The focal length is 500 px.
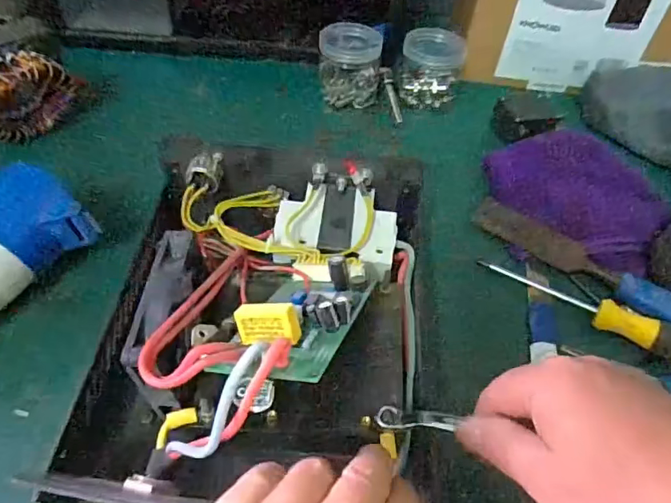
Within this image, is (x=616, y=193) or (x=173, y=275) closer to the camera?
(x=173, y=275)

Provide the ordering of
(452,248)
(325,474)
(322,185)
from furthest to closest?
(452,248), (322,185), (325,474)

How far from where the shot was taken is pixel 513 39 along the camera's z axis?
1.756ft

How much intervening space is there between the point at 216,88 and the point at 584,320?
420mm

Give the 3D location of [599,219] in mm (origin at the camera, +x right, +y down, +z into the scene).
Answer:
(225, -27, 414)

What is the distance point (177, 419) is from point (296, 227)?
0.129 m

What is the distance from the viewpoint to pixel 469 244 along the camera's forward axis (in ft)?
1.353

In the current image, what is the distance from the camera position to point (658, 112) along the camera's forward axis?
516 mm

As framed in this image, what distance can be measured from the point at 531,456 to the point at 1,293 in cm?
31.8

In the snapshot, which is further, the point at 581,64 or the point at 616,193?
the point at 581,64

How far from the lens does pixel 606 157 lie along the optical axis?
1.529ft

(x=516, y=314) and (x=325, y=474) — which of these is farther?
(x=516, y=314)

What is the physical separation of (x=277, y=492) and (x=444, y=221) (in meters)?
0.292

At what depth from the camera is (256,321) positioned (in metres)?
0.225

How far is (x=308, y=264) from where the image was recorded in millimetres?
293

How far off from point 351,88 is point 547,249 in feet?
0.842

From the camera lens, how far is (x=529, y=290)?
385mm

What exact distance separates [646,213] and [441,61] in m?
0.246

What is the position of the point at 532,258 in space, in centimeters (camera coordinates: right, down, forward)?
(16.1, 0.6, 40.2)

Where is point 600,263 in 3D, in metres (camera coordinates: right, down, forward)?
(0.213, 0.010, 0.392)

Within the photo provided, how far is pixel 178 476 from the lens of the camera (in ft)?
0.794

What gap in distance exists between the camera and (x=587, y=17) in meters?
0.510

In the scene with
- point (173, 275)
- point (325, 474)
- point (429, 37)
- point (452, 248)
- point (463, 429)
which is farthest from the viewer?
point (429, 37)
